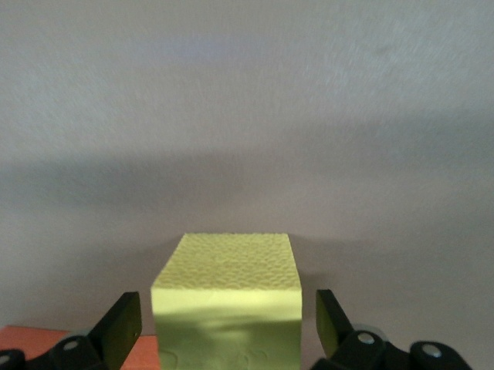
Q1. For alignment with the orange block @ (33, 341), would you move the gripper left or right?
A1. Left

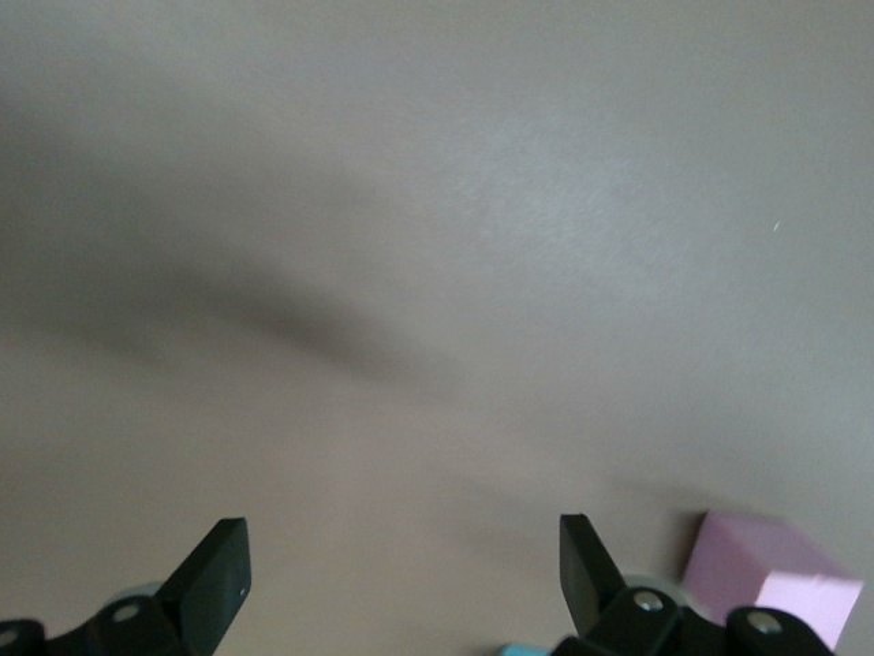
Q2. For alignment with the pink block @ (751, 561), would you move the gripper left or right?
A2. Right

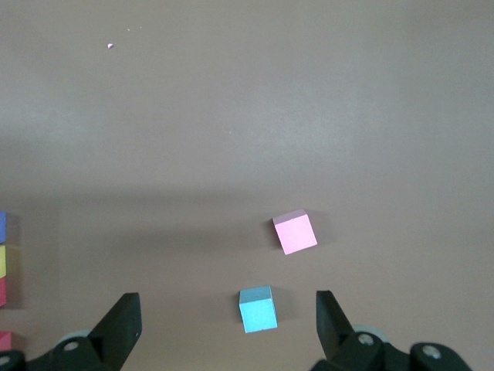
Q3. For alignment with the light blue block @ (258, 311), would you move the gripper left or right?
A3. Right

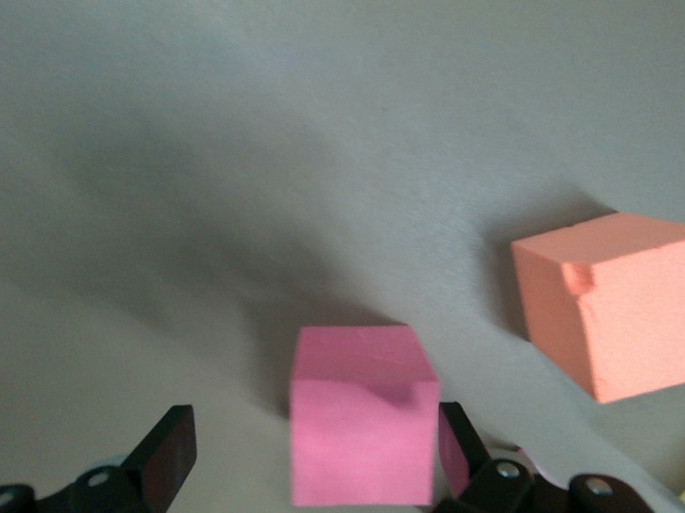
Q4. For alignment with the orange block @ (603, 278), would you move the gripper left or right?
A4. Right

